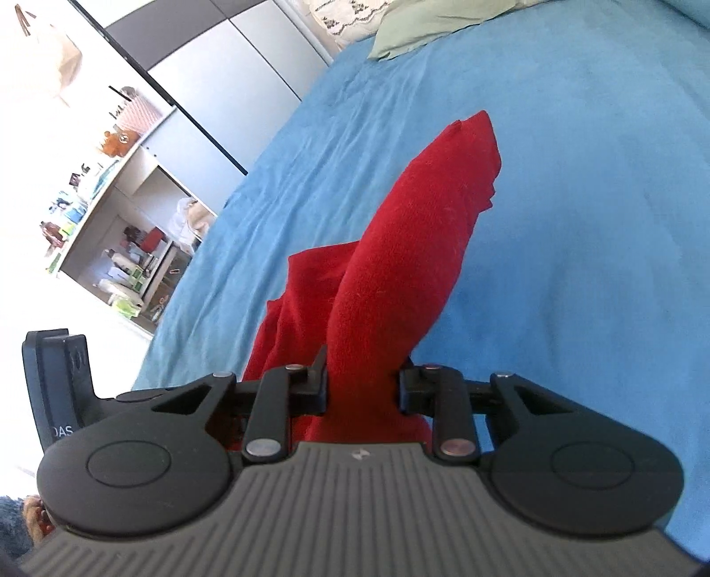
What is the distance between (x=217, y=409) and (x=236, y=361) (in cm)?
32.9

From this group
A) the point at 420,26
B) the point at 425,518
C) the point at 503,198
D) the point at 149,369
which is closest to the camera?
the point at 425,518

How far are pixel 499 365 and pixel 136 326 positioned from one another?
1220mm

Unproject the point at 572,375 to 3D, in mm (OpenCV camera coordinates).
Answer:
(132, 57, 172)

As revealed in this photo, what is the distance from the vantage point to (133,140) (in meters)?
0.763

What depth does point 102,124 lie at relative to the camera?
0.736 meters

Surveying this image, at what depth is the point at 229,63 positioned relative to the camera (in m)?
0.980

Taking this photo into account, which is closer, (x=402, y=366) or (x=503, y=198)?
(x=402, y=366)

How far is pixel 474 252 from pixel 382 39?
856 mm

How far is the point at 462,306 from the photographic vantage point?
0.814 feet

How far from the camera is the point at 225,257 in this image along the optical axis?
546 millimetres

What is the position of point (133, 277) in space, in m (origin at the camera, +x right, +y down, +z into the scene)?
(-0.834, -0.027, 1.012)

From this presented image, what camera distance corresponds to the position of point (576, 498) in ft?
0.127

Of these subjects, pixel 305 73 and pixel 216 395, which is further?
pixel 305 73

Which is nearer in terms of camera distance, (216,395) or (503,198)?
(216,395)

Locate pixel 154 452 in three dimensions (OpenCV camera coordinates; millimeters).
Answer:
(-40, 33, 49)

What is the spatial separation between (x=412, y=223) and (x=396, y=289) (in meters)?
0.022

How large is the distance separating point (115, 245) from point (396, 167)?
1161 millimetres

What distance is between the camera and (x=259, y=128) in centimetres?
107.7

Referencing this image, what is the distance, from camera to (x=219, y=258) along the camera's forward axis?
0.565 meters

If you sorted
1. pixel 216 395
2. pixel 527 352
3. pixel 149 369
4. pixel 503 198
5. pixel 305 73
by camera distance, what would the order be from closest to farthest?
pixel 216 395
pixel 527 352
pixel 503 198
pixel 149 369
pixel 305 73

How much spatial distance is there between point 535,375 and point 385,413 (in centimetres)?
13.5

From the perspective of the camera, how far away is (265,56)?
1.105 metres
